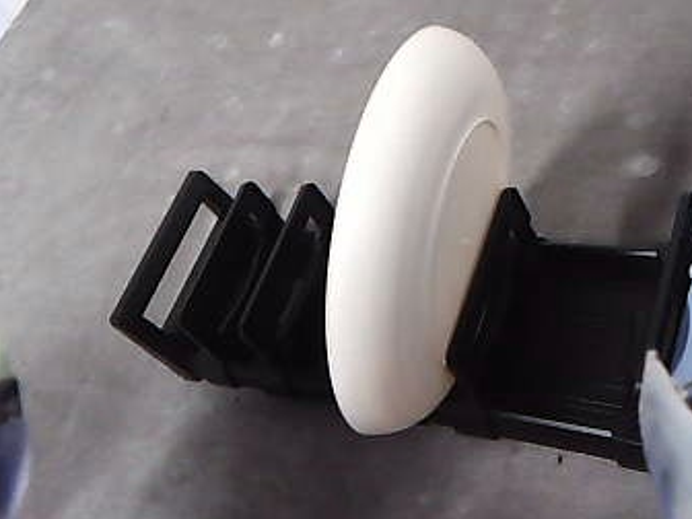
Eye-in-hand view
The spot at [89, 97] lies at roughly 90 cm from the camera.
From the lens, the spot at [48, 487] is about 64 cm away.
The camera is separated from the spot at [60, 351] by 71 cm.
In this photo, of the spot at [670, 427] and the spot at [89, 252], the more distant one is the spot at [89, 252].
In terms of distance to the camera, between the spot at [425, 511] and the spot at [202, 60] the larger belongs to the spot at [202, 60].
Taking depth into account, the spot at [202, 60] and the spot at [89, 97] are 14 cm apart.
